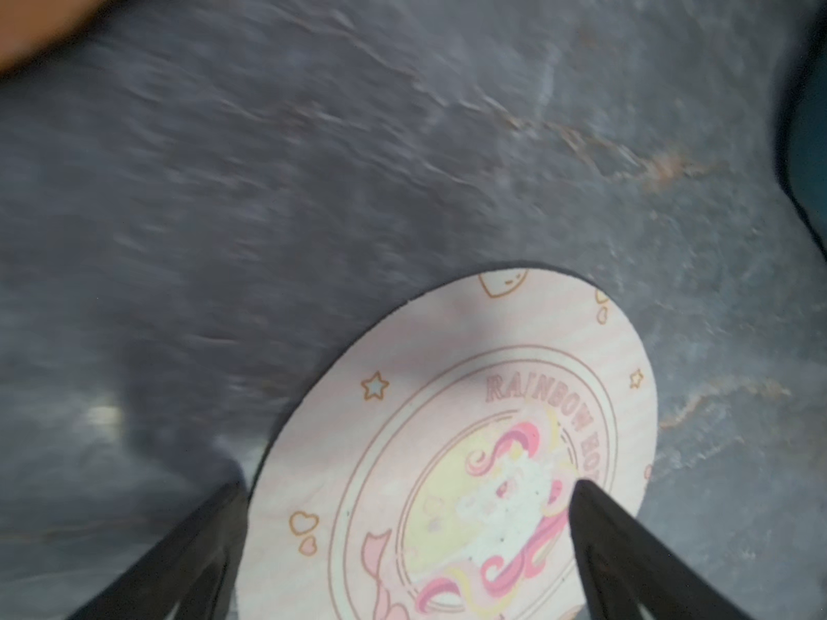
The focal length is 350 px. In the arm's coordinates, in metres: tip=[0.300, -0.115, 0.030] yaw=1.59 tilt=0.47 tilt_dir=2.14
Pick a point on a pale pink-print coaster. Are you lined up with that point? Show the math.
Pale pink-print coaster: pixel (489, 399)
Spot straight below the gripper: (373, 461)
Gap right in the image ≈ 0.043 m
Gap up in the image ≈ 0.012 m
Image right, in the arm's axes = (cos(yaw), sin(yaw)) = (cos(1.59), sin(1.59)) = (-0.019, 1.000)
Image up, in the arm's axes = (-sin(yaw), cos(yaw)) = (-1.000, -0.019)
Move = gap right * image right + gap up * image up = 0.043 * (-0.019, 1.000) + 0.012 * (-1.000, -0.019) = (-0.013, 0.043) m
Target = tip + move = (0.300, -0.115) + (-0.013, 0.043) = (0.287, -0.072) m
Distance to move = sqrt((-0.013)^2 + 0.043^2) = 0.045 m
Lined up (within 0.02 m)? 0.045 >= 0.02, so no
